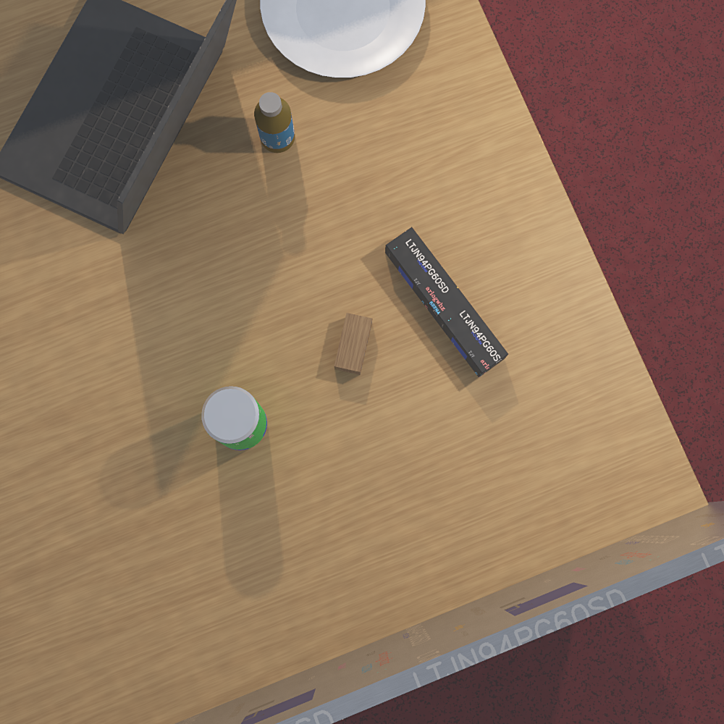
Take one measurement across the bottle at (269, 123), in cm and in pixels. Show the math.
Real size ≈ 4.9 cm
Endpoints: (257, 126), (291, 118)
Size in the image = √((291 - 257)² + (126 - 118)²) = 35 px
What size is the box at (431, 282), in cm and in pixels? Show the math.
Real size ≈ 22.5 cm
Endpoints: (397, 237), (493, 365)
Size in the image = √((493 - 397)² + (365 - 237)²) = 160 px
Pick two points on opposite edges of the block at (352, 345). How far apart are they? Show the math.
Real size ≈ 8.0 cm
Endpoints: (347, 371), (359, 315)
Size in the image = √((359 - 347)² + (371 - 315)²) = 57 px
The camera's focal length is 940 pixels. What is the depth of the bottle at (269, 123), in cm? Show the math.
Depth = focal length · real size / size in the image = 940 · 4.9 / 35 = 131.6 cm
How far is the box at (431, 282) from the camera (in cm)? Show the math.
Depth = focal length · real size / size in the image = 940 · 22.5 / 160 = 132.2 cm
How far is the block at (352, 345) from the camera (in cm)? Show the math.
Depth = focal length · real size / size in the image = 940 · 8.0 / 57 = 131.9 cm
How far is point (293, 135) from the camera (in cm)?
136.7
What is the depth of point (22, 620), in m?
1.27
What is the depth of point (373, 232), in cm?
136.1
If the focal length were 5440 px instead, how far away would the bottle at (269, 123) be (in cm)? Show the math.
Depth = focal length · real size / size in the image = 5440 · 4.9 / 35 = 761.6 cm
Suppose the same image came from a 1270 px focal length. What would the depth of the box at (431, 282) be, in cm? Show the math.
Depth = focal length · real size / size in the image = 1270 · 22.5 / 160 = 178.6 cm
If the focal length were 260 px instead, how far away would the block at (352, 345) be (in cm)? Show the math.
Depth = focal length · real size / size in the image = 260 · 8.0 / 57 = 36.5 cm
